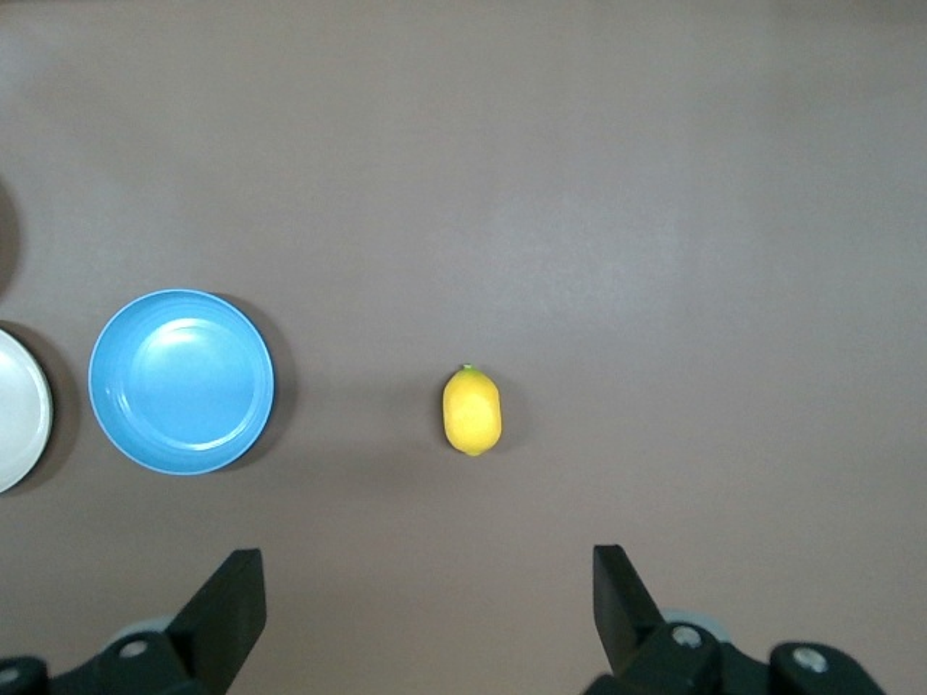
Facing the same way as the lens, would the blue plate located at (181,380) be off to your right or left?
left
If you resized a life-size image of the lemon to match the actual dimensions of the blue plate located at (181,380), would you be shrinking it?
no
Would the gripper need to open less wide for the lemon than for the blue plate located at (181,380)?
yes
